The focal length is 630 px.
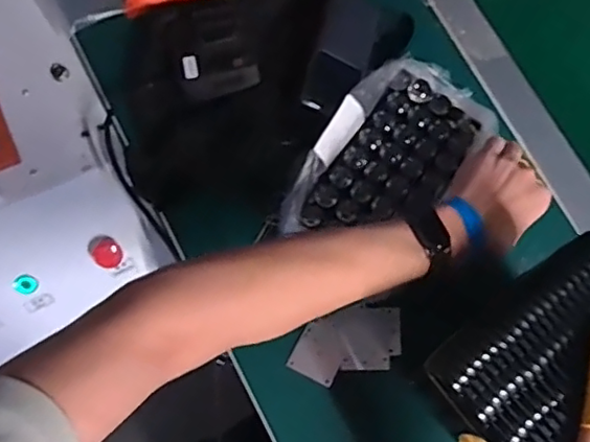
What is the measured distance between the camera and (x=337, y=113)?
0.551m

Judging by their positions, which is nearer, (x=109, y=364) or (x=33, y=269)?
(x=109, y=364)

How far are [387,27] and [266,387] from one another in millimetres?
371

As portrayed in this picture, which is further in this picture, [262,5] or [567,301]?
[262,5]

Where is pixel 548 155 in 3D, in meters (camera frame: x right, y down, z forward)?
(0.256, -0.065, 0.626)

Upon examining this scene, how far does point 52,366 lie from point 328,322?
281 mm

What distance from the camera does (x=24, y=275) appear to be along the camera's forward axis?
0.657m

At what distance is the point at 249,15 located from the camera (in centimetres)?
63.1

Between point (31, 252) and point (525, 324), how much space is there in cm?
48.9

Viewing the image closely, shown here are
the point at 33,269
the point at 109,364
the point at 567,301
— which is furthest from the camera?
the point at 33,269

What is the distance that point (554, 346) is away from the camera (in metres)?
0.382

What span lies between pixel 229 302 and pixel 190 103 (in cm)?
26.5

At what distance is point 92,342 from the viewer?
0.360 m

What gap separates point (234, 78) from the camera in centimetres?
61.3

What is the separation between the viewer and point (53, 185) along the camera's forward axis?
64.6 centimetres

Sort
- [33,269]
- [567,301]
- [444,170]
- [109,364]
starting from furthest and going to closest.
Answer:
1. [33,269]
2. [444,170]
3. [567,301]
4. [109,364]

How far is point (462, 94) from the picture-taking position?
61.6cm

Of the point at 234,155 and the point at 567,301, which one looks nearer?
the point at 567,301

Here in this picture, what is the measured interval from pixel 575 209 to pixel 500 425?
1.039 ft

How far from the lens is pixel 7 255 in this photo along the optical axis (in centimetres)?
64.4

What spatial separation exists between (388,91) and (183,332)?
33.2cm

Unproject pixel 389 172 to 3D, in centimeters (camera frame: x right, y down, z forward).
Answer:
(8.9, -4.3, 58.5)

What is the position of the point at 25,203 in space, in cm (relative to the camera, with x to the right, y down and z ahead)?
(-26.1, -1.5, 63.4)
